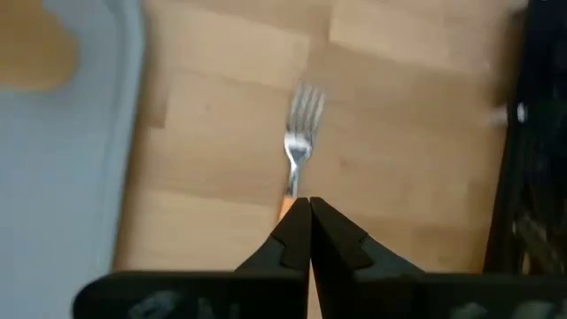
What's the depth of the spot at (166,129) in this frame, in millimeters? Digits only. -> 213
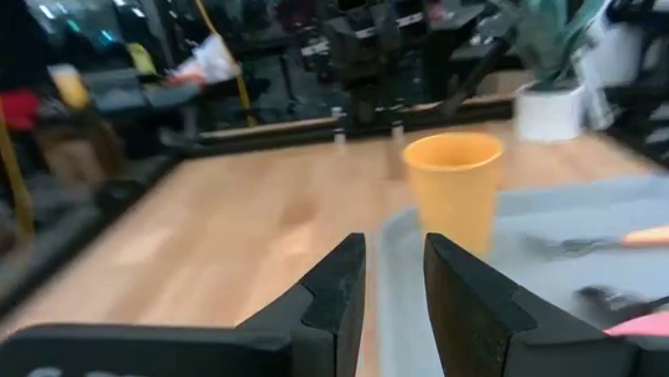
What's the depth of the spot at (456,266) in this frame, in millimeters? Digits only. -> 82
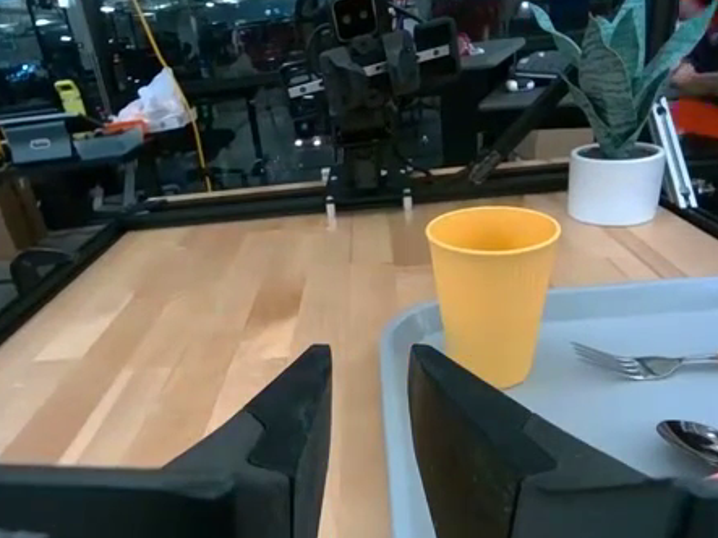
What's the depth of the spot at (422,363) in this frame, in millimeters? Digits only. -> 97
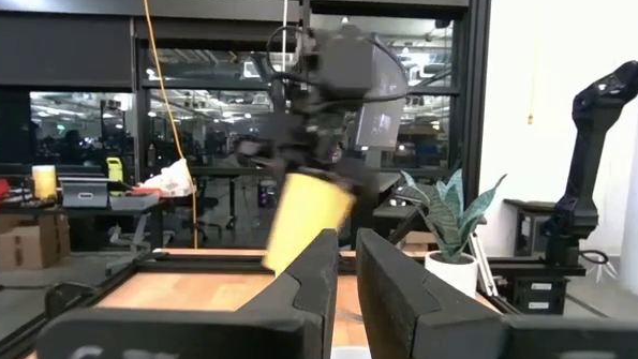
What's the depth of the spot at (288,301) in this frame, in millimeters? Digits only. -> 62
